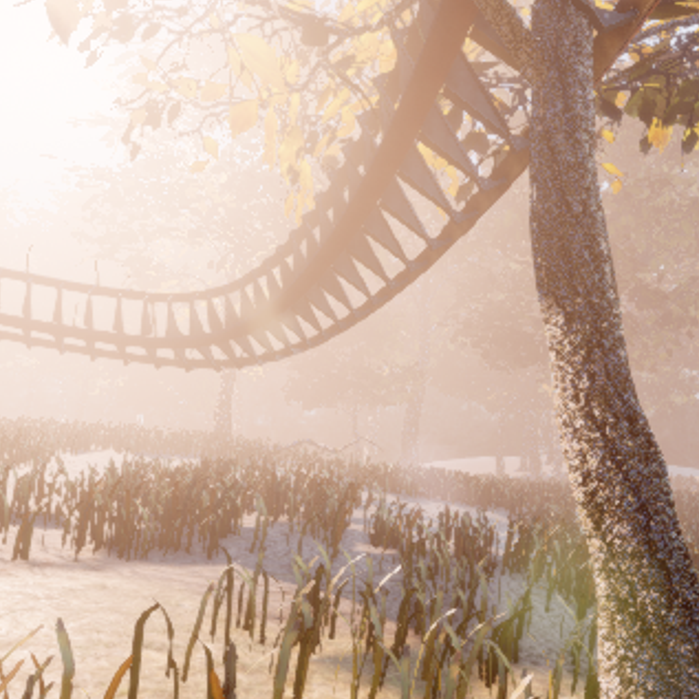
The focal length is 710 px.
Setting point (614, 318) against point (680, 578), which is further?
point (614, 318)

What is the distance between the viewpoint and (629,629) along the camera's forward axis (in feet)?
15.9

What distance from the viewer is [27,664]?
6.34 metres

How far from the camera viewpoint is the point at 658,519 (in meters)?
5.06

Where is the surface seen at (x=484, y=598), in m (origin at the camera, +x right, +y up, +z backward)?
(1.62, -3.04, -8.42)

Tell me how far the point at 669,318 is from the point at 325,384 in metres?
22.2

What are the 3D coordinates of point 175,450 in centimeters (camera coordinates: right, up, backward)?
(-906, -535, -3619)

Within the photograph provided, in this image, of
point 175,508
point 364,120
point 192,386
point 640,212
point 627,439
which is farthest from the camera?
point 192,386

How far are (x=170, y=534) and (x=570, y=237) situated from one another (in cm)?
822

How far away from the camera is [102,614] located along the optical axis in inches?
313

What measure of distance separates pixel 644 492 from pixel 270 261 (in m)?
12.2

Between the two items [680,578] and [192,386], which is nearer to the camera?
[680,578]

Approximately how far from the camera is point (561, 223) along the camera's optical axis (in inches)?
220

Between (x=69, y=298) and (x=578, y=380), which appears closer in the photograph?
(x=578, y=380)

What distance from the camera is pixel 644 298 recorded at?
42716 millimetres

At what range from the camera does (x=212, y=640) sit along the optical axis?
7.57m

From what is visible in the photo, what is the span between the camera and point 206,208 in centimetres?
3540

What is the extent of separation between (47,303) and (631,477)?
75080 millimetres

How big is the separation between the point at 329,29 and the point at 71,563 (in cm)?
813

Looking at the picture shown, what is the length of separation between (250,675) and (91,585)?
3171mm

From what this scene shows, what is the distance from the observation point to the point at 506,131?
302 inches

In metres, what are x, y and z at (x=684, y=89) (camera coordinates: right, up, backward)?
(4.89, 3.77, -10.64)

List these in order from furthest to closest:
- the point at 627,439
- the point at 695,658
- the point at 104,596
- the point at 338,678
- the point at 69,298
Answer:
the point at 69,298 > the point at 104,596 > the point at 338,678 > the point at 627,439 > the point at 695,658
